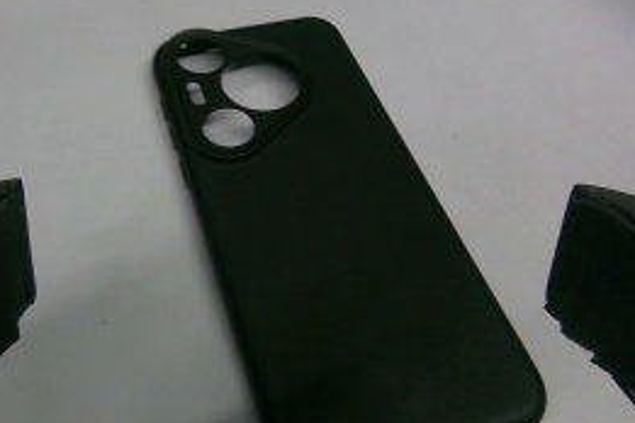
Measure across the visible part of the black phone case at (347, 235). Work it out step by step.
Real span ≈ 7.5 cm
Edges: (220, 275), (441, 207)
Span in the image = √((441 − 220)² + (275 − 207)²) = 231 px
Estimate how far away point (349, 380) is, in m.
0.140
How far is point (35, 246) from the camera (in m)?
0.166
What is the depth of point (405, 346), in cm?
14.6
